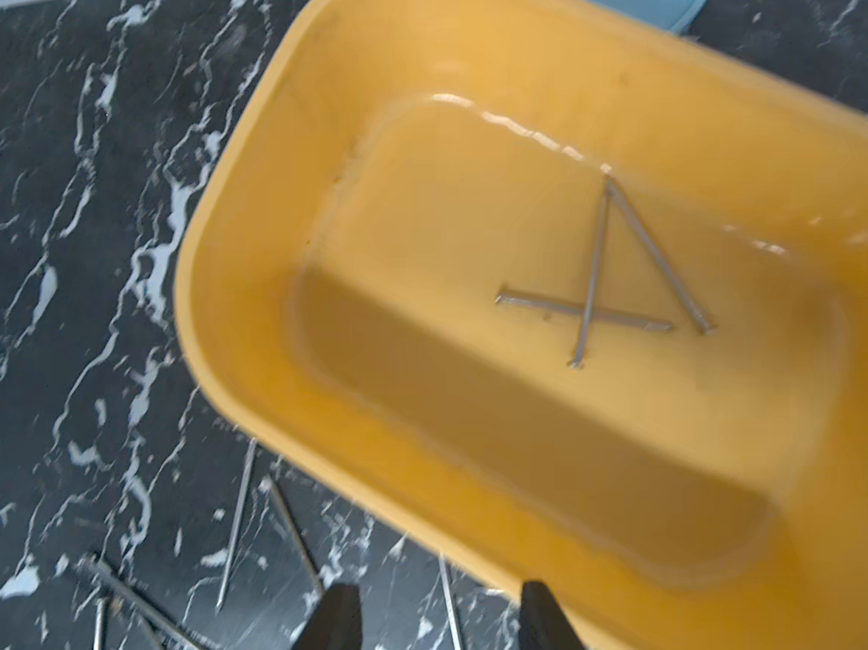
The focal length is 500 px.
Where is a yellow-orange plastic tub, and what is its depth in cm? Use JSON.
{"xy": [742, 486], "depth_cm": 19.8}
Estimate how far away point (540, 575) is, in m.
0.157
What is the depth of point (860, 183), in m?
0.158
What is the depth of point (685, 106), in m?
0.170
